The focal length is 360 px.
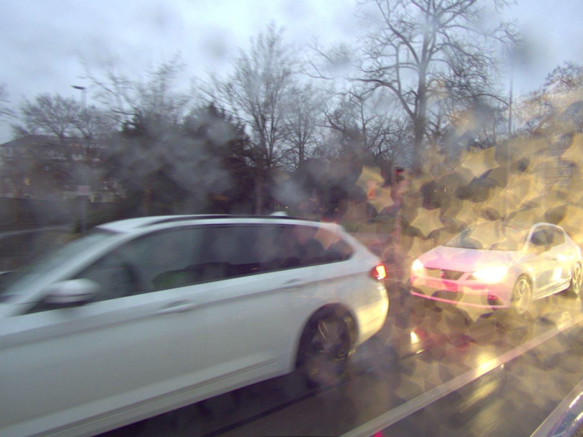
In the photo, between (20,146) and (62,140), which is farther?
(62,140)

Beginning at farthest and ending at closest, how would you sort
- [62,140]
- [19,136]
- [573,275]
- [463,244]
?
[62,140]
[19,136]
[573,275]
[463,244]

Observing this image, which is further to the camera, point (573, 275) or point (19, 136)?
point (19, 136)

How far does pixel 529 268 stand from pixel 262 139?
1708 centimetres

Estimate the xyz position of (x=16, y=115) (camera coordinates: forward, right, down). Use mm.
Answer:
(27006, -20094, -7260)

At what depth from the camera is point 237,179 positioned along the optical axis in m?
25.3

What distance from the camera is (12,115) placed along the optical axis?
89.4 feet

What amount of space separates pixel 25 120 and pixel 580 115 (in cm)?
6937

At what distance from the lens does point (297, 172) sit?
48.7m

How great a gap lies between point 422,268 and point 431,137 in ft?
42.1

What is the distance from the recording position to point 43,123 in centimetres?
5196

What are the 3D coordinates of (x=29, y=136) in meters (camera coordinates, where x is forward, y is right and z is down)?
(51.23, -36.31, -10.96)

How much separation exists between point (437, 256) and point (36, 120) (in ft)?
201

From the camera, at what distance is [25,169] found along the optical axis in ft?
129

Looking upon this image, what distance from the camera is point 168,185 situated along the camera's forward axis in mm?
28400

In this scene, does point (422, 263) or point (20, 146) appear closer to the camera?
point (422, 263)

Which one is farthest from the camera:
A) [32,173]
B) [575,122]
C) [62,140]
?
[62,140]

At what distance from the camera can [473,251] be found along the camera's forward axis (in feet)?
19.5

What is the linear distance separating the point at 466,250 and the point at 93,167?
66.3m

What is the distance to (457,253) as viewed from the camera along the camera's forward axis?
607 cm

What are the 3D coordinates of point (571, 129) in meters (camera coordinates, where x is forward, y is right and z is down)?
(23.18, 18.44, -5.63)

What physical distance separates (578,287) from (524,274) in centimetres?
235

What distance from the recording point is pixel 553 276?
19.7 ft
